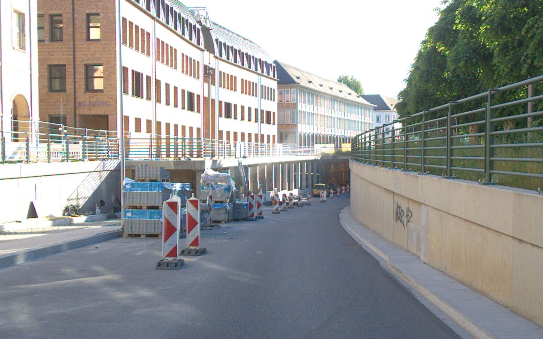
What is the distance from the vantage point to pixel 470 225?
8635 millimetres

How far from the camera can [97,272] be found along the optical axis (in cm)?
1075

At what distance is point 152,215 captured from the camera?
718 inches

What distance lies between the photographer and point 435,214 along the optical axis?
1060 centimetres

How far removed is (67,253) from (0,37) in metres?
23.4

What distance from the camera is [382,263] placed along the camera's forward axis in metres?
12.1

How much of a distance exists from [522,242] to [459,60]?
25.2 meters

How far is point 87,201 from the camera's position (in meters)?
32.1

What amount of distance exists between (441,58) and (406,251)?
88.4 feet

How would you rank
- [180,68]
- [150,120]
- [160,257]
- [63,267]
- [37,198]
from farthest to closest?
[180,68] → [150,120] → [37,198] → [160,257] → [63,267]

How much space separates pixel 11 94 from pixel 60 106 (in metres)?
15.3

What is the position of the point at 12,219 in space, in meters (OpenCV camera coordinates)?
(-10.09, 1.85, 24.47)

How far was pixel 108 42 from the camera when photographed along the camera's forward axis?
161 ft

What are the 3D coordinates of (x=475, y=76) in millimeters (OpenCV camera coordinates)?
(11985, -5223, 36210)

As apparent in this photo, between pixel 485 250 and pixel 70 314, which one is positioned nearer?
pixel 70 314

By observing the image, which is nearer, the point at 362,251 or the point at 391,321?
the point at 391,321

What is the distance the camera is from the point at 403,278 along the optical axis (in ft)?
33.2

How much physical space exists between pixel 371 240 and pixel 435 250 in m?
5.58

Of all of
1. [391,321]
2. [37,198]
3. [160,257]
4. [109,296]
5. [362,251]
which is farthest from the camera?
[37,198]

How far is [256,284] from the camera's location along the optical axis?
953 centimetres

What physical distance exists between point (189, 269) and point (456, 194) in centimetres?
494

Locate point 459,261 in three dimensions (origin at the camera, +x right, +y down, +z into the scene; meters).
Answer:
(2.81, 1.31, 9.18)
